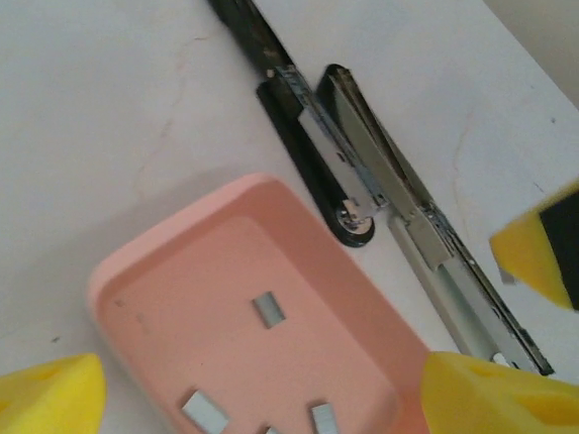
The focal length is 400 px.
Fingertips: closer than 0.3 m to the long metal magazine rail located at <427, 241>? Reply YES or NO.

YES

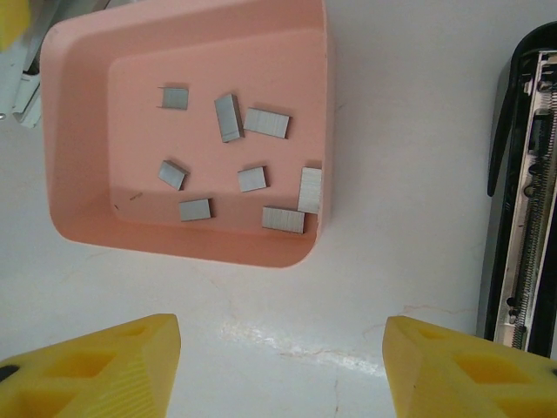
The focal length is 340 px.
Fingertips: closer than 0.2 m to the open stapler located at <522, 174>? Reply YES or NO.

YES

